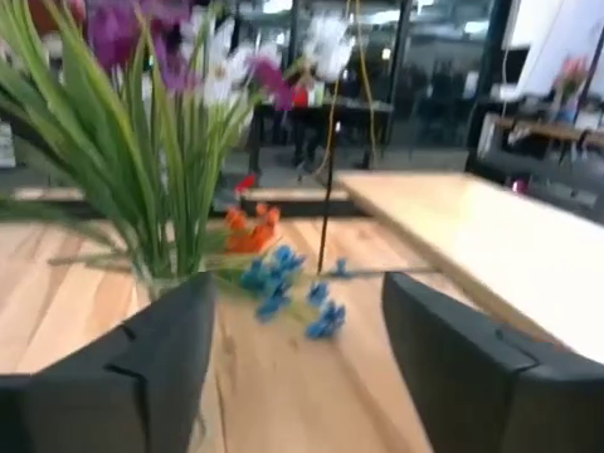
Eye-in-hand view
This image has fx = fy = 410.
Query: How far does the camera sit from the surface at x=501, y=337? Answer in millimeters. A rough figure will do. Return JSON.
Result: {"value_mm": 73}
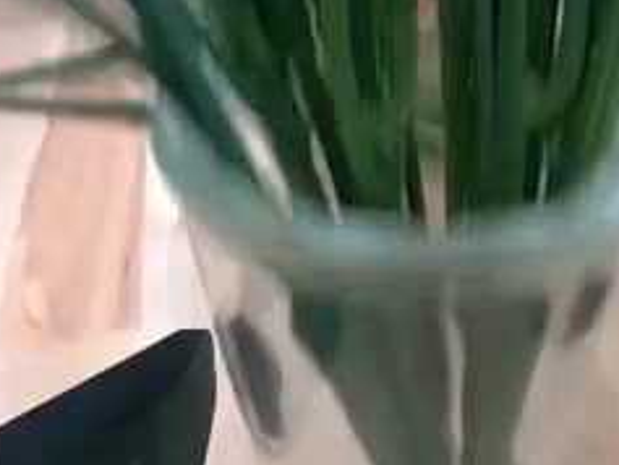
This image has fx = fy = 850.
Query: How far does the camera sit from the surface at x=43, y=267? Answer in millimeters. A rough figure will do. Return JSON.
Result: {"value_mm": 289}
